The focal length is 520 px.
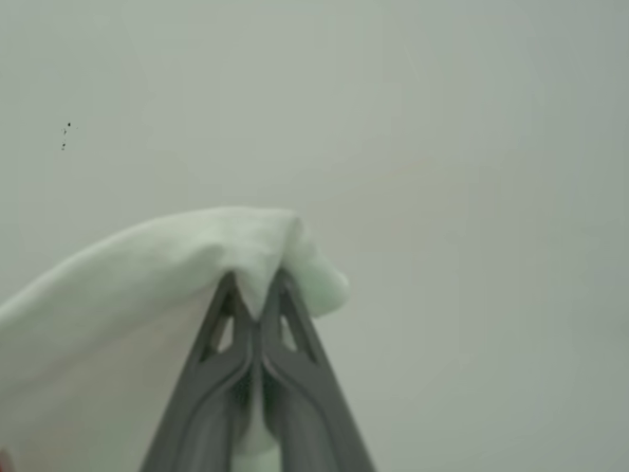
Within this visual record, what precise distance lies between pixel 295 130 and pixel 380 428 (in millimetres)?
332

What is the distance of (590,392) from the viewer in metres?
0.540

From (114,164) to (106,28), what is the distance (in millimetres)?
165

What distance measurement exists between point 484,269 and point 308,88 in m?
0.269

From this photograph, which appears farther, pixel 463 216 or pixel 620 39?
pixel 463 216

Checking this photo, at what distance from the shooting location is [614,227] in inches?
21.40

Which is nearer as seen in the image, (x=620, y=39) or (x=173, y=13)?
(x=620, y=39)

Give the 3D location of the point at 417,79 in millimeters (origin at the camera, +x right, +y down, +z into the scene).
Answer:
(107, -165, 568)

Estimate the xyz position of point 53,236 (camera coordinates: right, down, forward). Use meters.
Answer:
(-0.310, 0.000, 0.582)

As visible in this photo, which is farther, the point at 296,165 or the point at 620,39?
the point at 296,165

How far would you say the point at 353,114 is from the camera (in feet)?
1.877

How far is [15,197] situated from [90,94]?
6.07 inches

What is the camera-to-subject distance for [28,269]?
0.578 metres

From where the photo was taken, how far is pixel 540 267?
21.68 inches

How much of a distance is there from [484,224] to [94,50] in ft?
1.594

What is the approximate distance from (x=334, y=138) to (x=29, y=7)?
41.2 cm

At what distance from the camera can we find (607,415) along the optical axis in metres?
0.538

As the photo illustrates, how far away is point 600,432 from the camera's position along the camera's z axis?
0.537 m

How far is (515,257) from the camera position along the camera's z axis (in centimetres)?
55.2

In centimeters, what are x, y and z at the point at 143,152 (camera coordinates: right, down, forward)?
(-19.8, -9.7, 58.3)

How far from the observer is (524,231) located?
55.3 centimetres
